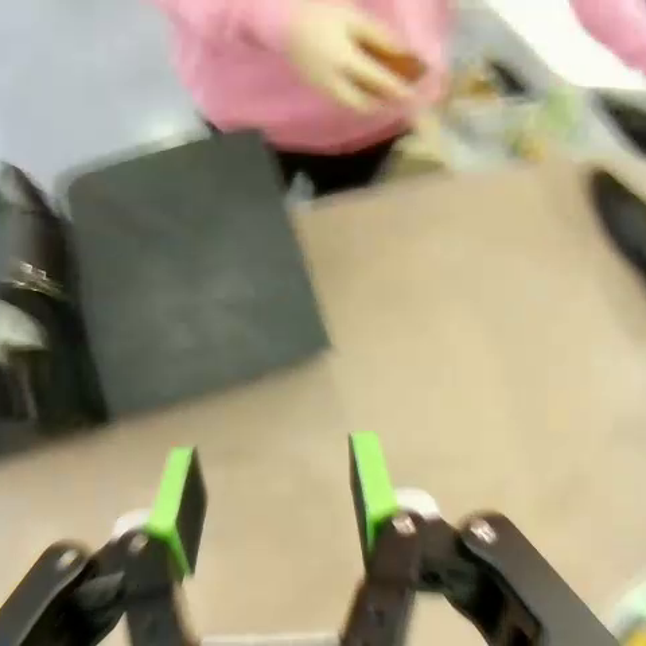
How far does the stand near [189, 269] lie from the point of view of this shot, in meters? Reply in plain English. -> The z-distance from the camera to the stand near [189, 269] is 0.443 meters.
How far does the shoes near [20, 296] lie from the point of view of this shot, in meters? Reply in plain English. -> The z-distance from the camera to the shoes near [20, 296] is 0.342 meters.
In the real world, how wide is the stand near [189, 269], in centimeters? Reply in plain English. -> From the image, the width of the stand near [189, 269] is estimated at 21.1 centimeters.
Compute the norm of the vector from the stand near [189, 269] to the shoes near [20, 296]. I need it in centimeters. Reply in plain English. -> The actual distance between the stand near [189, 269] and the shoes near [20, 296] is close to 15.8 centimeters.
